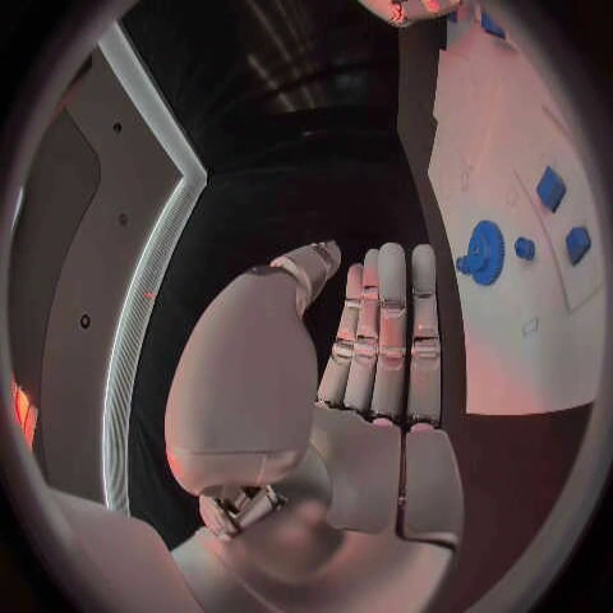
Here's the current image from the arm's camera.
### So is pixel [197, 175] further from the camera than 60 cm, would you say? (Y/N)
Y

### Compute the norm of the vector from pixel [183, 247] to pixel [216, 148]. (Unit: cm)
84 cm

### How far off is pixel [183, 247] from whoever took this picture, in cm?
125 cm

### need distance pixel [459, 266] to pixel [286, 146]
(Unit: cm)
155 cm

### How far does pixel [197, 175] sit from pixel [188, 210], in cm?
34 cm

